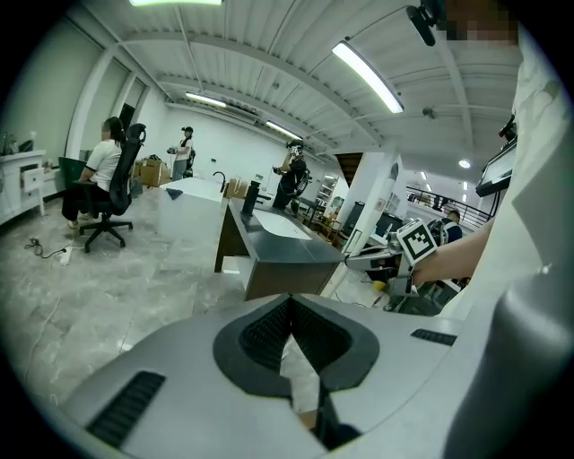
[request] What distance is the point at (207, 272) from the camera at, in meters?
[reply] 1.154 m from the camera.
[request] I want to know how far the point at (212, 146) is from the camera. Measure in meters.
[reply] About 3.627 m.
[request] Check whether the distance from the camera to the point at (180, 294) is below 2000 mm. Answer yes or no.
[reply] Yes
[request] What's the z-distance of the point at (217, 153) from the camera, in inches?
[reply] 149.1 in, roughly.
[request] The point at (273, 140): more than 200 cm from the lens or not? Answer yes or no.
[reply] Yes
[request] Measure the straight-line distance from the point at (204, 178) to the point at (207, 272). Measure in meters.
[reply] Straight line: 3.970 m.
